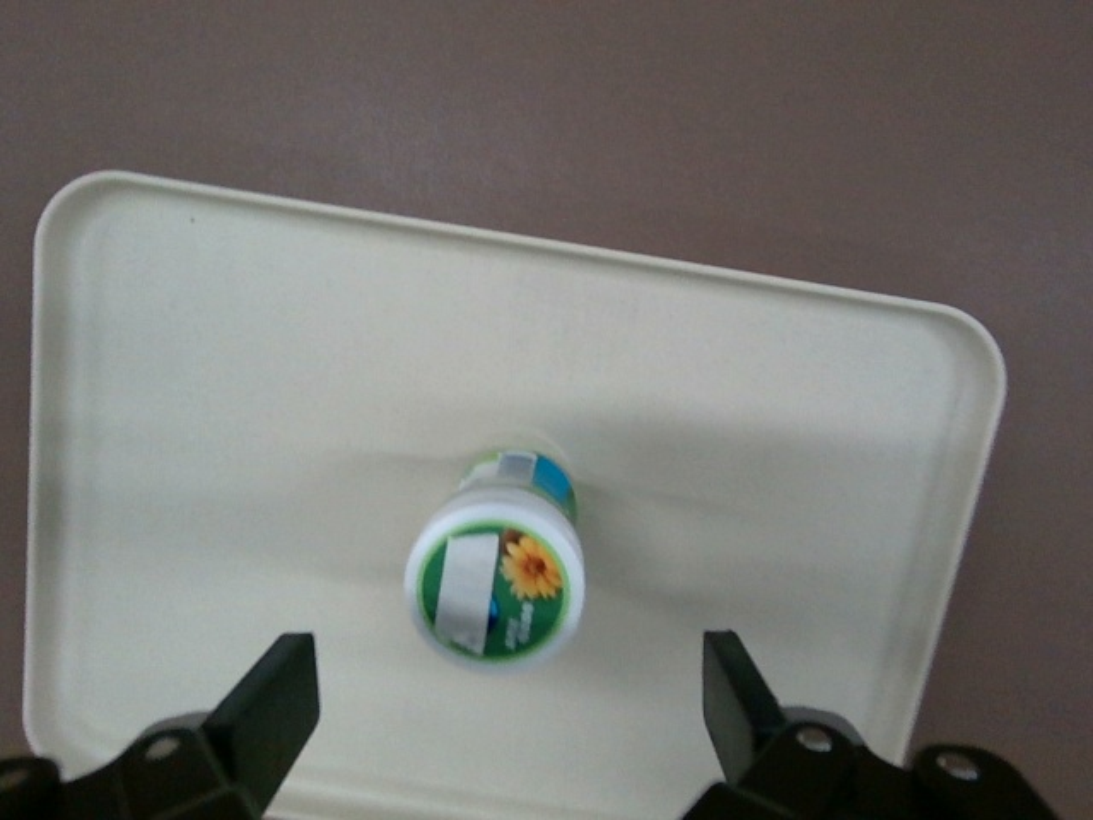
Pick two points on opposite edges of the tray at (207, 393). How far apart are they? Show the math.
True size ≈ 39.3 cm
Edge pixels: (32, 467), (946, 613)
Size in pixels = sqrt((946 - 32)^2 + (613 - 467)^2) = 926 px
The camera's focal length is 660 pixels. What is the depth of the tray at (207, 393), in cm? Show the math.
Depth = focal length * true size / size in pixels = 660 * 39.3 / 926 = 28.0 cm
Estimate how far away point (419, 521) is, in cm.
28.1
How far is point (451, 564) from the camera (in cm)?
19.5
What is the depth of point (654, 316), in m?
0.265
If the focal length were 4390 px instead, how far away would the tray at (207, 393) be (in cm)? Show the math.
Depth = focal length * true size / size in pixels = 4390 * 39.3 / 926 = 186.3 cm
